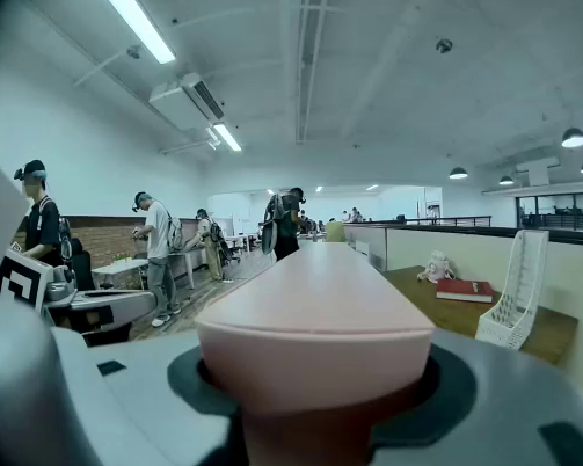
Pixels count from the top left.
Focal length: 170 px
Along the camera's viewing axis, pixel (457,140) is 3.36 m out.
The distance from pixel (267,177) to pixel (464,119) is 5.43 m.
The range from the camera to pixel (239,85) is 2.44 m.
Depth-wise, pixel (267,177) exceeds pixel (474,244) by 4.31 m.
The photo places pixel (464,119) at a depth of 2.49 m.
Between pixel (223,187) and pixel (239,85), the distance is 3.00 m.
